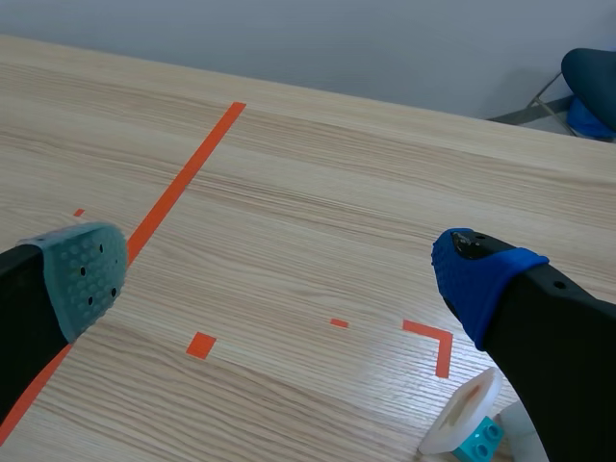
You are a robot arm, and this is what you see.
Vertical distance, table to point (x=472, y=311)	226 millimetres
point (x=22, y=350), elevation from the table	238 millimetres
